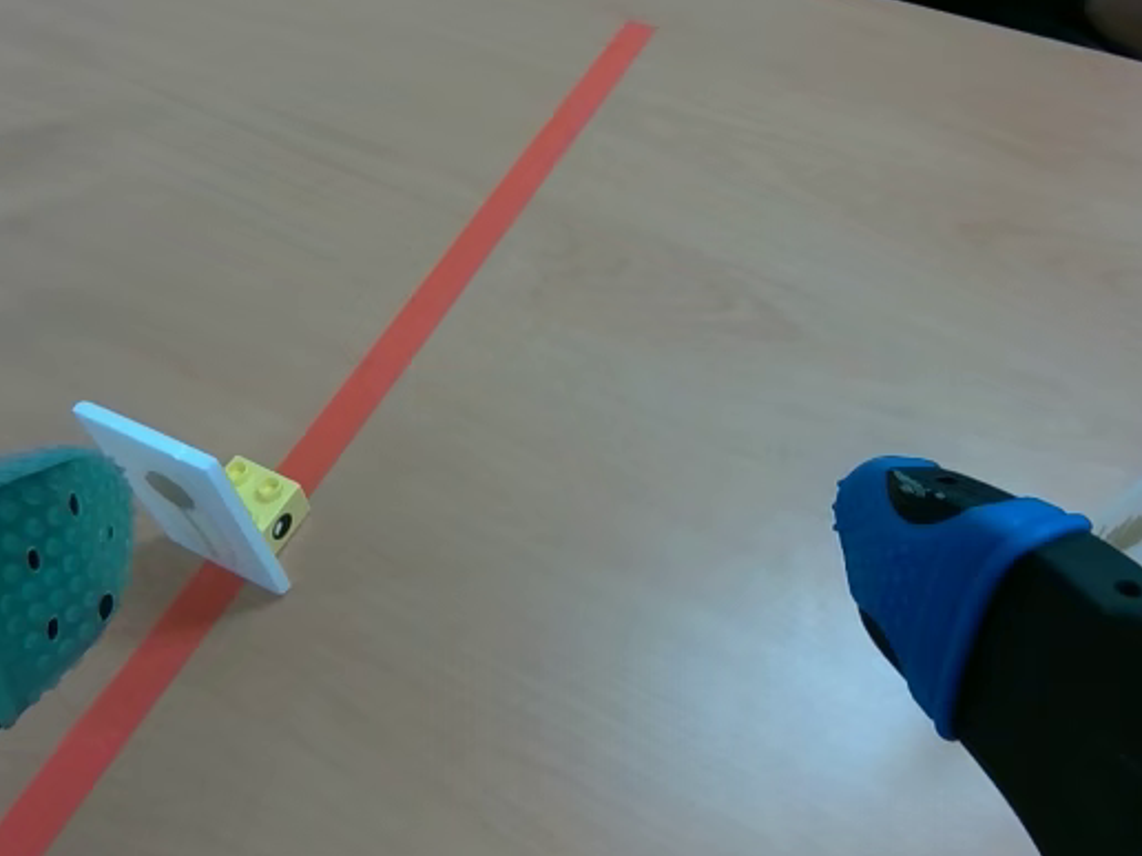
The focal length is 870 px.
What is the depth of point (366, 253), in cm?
43.4
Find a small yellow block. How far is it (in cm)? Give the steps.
Position in the image: (275, 503)
Edges: (250, 460), (294, 532)
Size in pixels = sqrt((294 - 250)**2 + (532 - 460)**2) = 84 px
Real size ~ 3.4 cm
Distance from the camera = focal length * real size / size in pixels = 870 * 3.4 / 84 = 35.2 cm
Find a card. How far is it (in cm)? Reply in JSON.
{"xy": [182, 483], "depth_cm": 28.5}
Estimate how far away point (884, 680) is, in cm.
32.9
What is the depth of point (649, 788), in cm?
30.7
